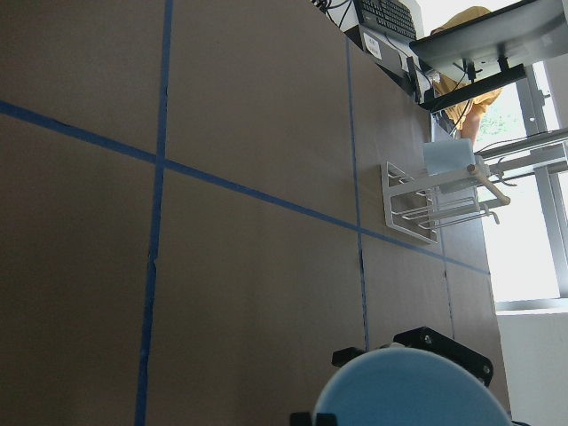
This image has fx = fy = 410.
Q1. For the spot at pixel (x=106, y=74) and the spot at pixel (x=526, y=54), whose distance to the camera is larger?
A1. the spot at pixel (x=526, y=54)

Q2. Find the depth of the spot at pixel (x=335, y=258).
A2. about 63.5 cm

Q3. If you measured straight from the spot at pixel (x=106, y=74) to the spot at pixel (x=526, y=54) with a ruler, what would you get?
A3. about 116.8 cm

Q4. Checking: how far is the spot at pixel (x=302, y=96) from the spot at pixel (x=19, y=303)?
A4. about 48.6 cm

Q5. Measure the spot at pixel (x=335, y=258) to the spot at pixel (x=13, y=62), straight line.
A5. about 46.6 cm

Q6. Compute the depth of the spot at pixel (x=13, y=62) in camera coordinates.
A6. about 32.9 cm

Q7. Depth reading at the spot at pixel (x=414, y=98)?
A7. about 126.3 cm

